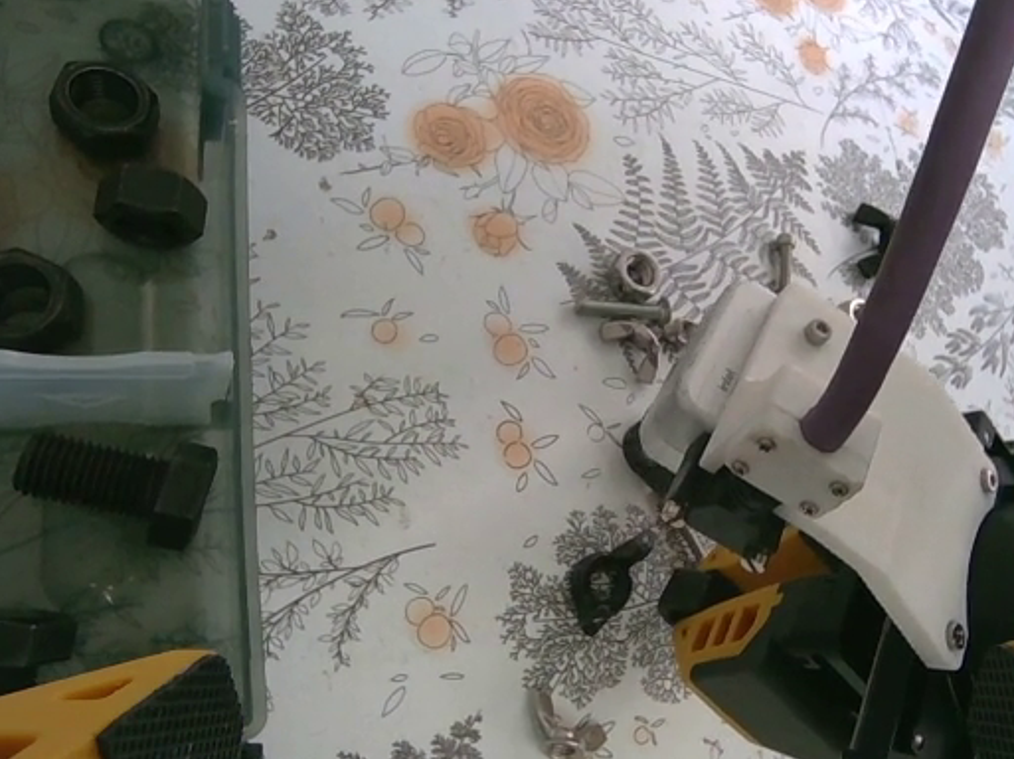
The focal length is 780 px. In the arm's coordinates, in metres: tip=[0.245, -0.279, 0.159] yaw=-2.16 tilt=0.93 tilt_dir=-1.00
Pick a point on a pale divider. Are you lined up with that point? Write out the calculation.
Pale divider: pixel (93, 386)
Spot straight below the gripper: (356, 698)
Error right in the image: about -0.073 m
Error up in the image: about 0.064 m
Image right, in the arm's axes = (cos(yaw), sin(yaw)) = (cos(-2.16), sin(-2.16)) = (-0.556, -0.831)
Image up, in the arm's axes = (-sin(yaw), cos(yaw)) = (0.831, -0.556)
Move = error right * image right + error up * image up = -0.073 * (-0.556, -0.831) + 0.064 * (0.831, -0.556) = (0.094, 0.025) m
New position = tip + move = (0.245, -0.279) + (0.094, 0.025) = (0.339, -0.254) m
Length of the move = sqrt(0.094^2 + 0.025^2) = 0.097 m
Lined up (within 0.02 m)? 0.097 >= 0.02, so no
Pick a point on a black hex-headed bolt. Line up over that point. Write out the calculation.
Black hex-headed bolt: pixel (113, 481)
Spot straight below the gripper: (356, 698)
Error right in the image: about -0.067 m
Error up in the image: about 0.049 m
Image right, in the arm's axes = (cos(yaw), sin(yaw)) = (cos(-2.16), sin(-2.16)) = (-0.556, -0.831)
Image up, in the arm's axes = (-sin(yaw), cos(yaw)) = (0.831, -0.556)
Move = error right * image right + error up * image up = -0.067 * (-0.556, -0.831) + 0.049 * (0.831, -0.556) = (0.078, 0.028) m
New position = tip + move = (0.245, -0.279) + (0.078, 0.028) = (0.323, -0.251) m
Length of the move = sqrt(0.078^2 + 0.028^2) = 0.083 m
Lined up already (within 0.02 m)? 0.083 >= 0.02, so no
